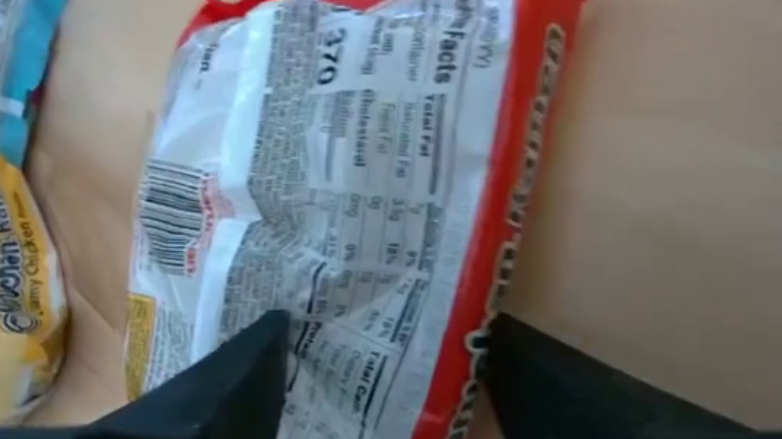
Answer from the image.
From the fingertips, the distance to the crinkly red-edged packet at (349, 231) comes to 3 centimeters.
